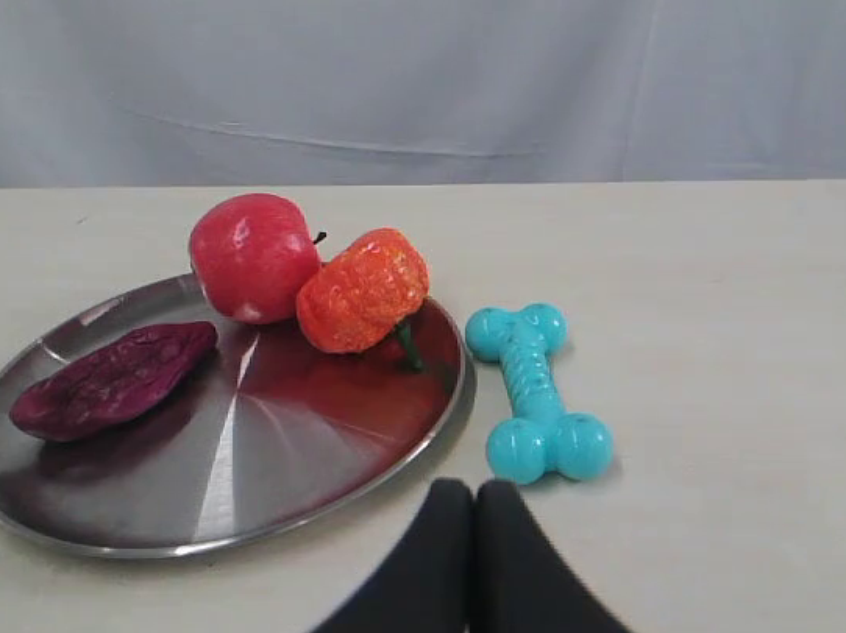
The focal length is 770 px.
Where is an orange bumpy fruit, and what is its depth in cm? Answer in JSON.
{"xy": [362, 290], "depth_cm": 43.7}
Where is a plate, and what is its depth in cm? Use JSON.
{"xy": [208, 490], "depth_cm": 37.9}
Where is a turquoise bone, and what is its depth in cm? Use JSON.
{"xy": [536, 395], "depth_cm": 38.8}
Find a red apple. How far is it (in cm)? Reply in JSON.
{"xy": [252, 258], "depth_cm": 46.1}
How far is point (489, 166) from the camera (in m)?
1.055
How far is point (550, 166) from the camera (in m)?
1.046
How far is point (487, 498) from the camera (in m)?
0.109
